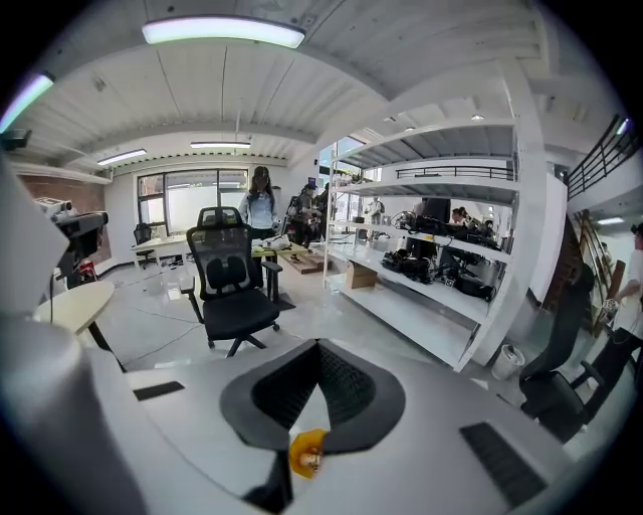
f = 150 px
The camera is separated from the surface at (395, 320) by 1.472 meters.
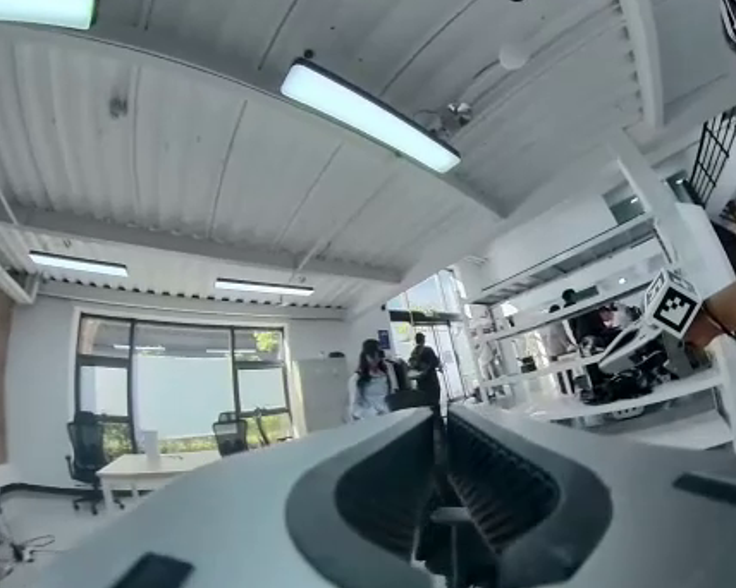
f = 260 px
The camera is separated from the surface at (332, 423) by 4.784 meters.
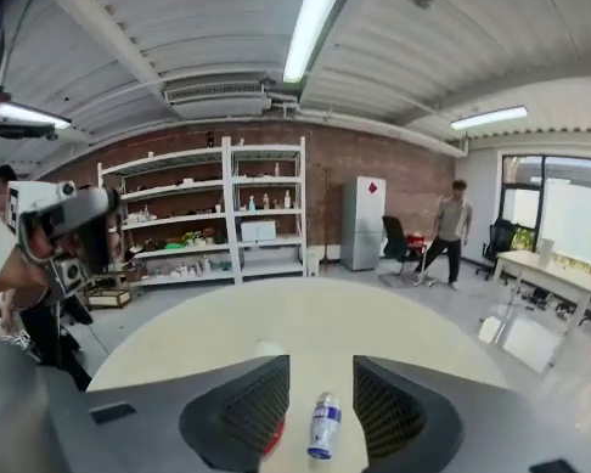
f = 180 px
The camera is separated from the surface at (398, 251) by 2.384 meters.
